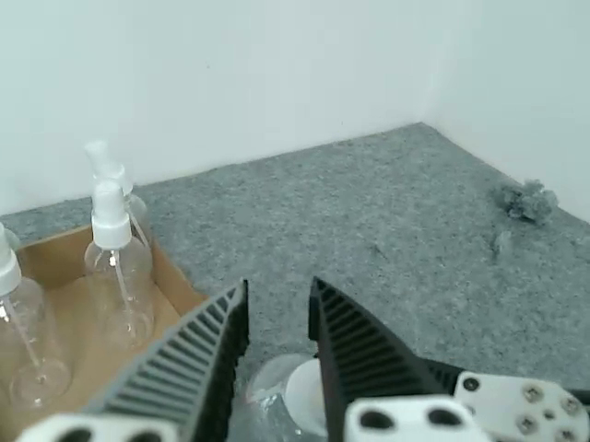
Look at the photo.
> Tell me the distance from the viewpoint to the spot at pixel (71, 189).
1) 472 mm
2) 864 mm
1) 472 mm
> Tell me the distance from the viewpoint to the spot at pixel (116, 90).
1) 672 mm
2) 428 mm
2) 428 mm
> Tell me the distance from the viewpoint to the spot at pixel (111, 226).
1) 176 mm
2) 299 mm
2) 299 mm
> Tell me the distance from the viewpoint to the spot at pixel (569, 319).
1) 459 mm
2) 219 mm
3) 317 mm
1) 459 mm
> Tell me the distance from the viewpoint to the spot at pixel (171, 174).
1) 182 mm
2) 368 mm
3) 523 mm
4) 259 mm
3) 523 mm
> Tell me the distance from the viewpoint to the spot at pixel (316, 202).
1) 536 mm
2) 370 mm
1) 536 mm
